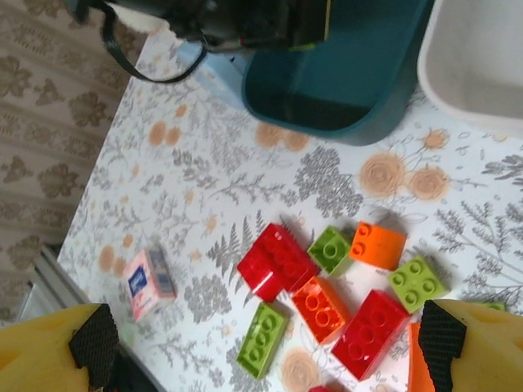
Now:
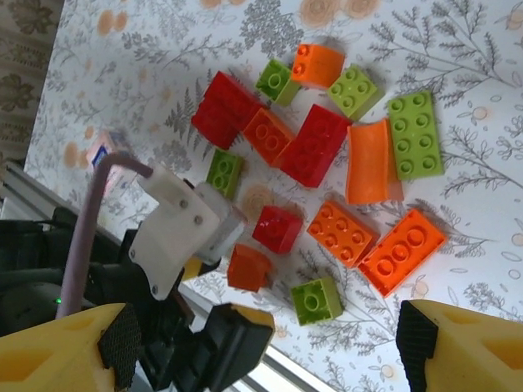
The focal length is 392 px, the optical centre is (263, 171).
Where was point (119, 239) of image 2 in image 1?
[145, 366]
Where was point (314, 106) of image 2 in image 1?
[372, 292]
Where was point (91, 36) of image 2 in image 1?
[142, 143]
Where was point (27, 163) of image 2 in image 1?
[61, 254]
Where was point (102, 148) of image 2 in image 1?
[140, 269]
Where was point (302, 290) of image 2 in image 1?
out of view
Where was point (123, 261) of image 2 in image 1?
moved
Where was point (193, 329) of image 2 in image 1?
out of view
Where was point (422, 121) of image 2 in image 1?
hidden
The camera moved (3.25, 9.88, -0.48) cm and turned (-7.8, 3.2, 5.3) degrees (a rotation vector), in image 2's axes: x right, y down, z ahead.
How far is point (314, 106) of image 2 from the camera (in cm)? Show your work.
Same point in image 1: (372, 292)
Lens distortion: small
Without the rotation = (372, 292) rotated by (7.8, -3.2, -5.3) degrees = (354, 225)
Shift in y = 225 - 106 = 119 px
Pixels from centre = 225 - 171 = 54 px
Depth = (focal length · move down - pixels from centre · move ahead) / shift = (392 · 9.88 - 54 · (-0.48)) / 119 = (3872.96 - (-25.92)) / 119 = 3898.88 / 119 = 32.8 cm
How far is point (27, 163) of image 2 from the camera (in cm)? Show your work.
Same point in image 1: (61, 254)
Lens distortion: small
Without the rotation = (61, 254) rotated by (7.8, -3.2, -5.3) degrees = (44, 220)
Shift in y = 220 - 163 = 57 px
Pixels from centre = 220 - 171 = 49 px
Depth = (focal length · move down - pixels from centre · move ahead) / shift = (392 · 9.88 - 49 · (-0.48)) / 57 = (3872.96 - (-23.52)) / 57 = 3896.48 / 57 = 68.4 cm
